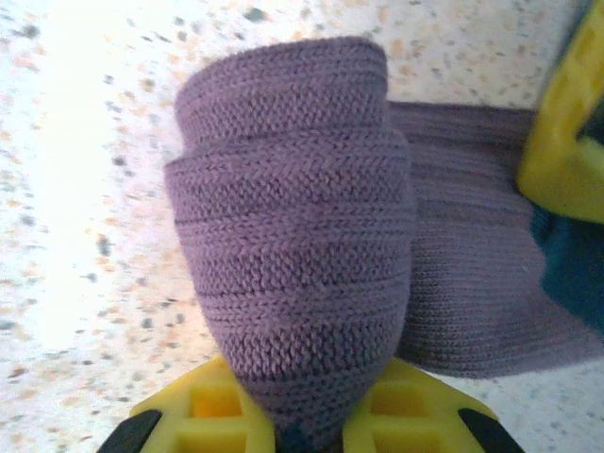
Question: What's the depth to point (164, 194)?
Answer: 100 mm, roughly.

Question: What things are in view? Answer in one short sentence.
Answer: A folded purple ribbed knit item lies on a speckled surface, with yellow gripper fingers at the bottom and a yellow and teal object at the right.

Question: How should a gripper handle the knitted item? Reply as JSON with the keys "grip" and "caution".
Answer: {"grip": "pinch a fold of the fabric firmly and lift slowly", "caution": "avoid snagging or stretching the knit"}

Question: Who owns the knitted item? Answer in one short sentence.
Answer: I can't tell from the photo who owns it.

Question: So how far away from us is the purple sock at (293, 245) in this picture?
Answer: 57 mm.

